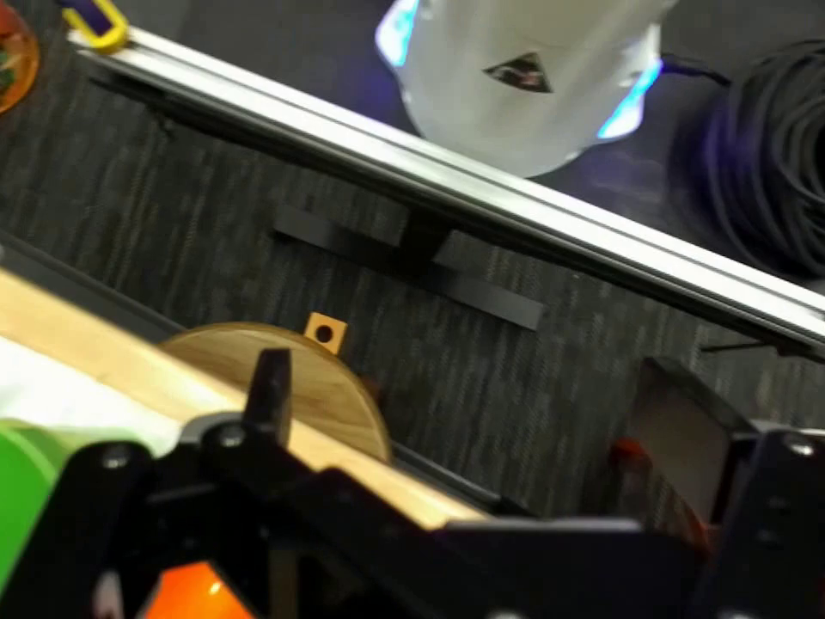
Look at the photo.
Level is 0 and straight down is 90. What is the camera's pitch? 81 degrees.
